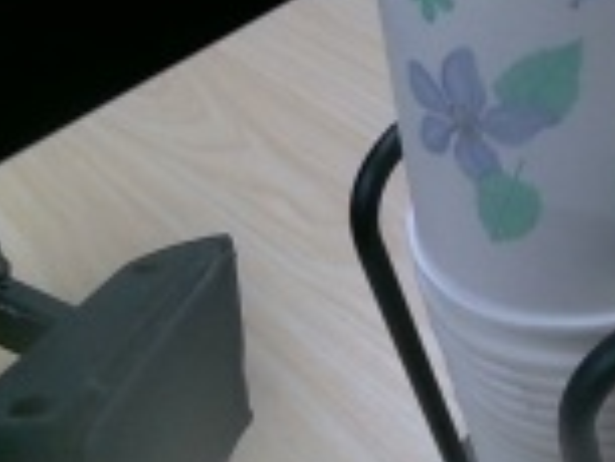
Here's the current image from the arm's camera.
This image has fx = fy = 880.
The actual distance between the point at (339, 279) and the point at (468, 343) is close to 0.192 meters.
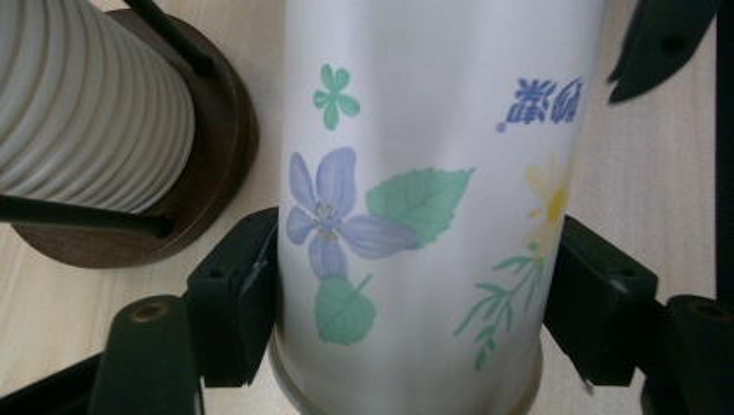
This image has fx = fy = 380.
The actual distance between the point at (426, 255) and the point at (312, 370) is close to 0.031 meters.
